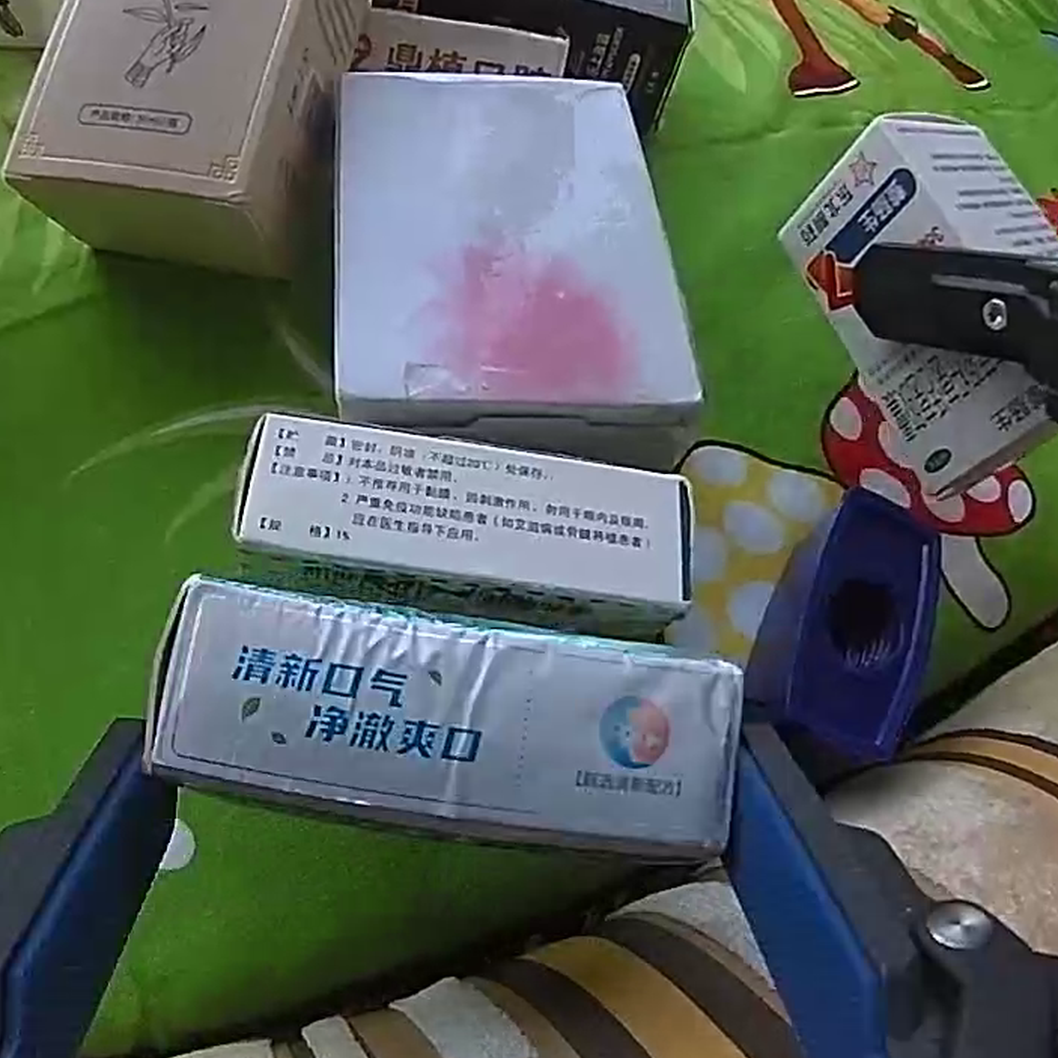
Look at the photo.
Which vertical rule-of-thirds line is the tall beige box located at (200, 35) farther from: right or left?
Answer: right
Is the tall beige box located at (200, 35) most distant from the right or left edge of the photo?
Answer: right
